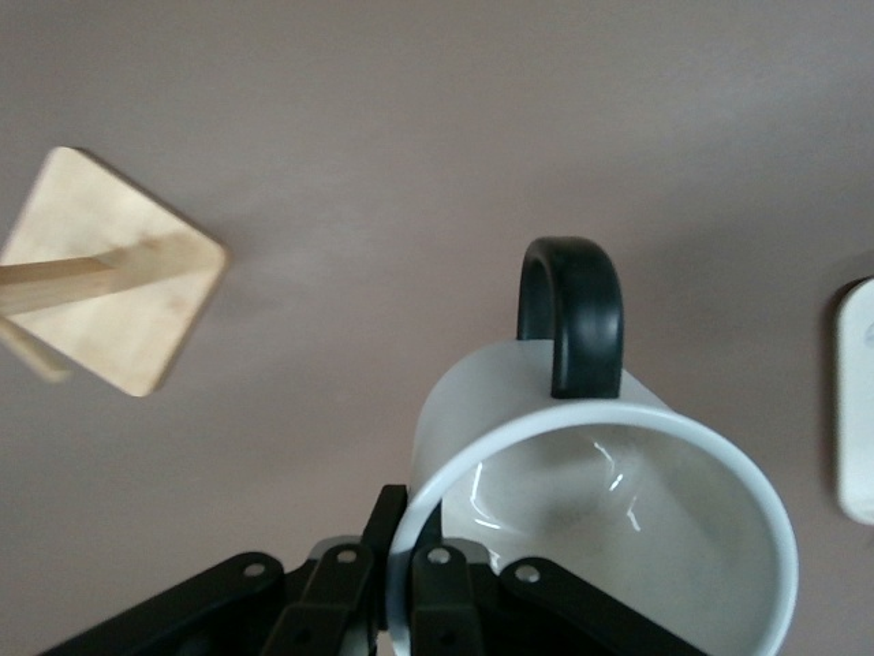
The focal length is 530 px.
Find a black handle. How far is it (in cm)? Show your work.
Pixel: (568, 290)
Endpoints: (570, 237), (570, 398)
Size in pixels = 398 - 237 = 161 px
True size ≈ 4.0 cm
Depth = focal length × true size / size in pixels = 530 × 4.0 / 161 = 13.2 cm
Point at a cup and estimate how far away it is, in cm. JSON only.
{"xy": [548, 457], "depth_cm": 18.8}
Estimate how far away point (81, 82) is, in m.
0.421
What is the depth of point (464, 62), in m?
0.407
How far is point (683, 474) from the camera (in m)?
0.163
